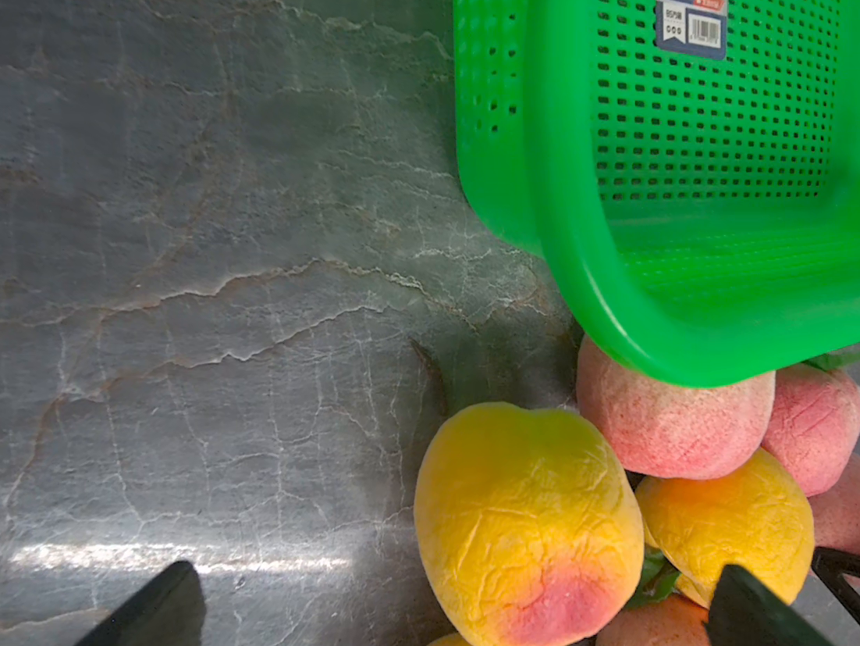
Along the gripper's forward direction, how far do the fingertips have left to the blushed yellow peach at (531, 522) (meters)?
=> 0.048 m
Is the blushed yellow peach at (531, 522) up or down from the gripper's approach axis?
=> down
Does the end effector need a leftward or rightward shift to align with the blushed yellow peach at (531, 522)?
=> right
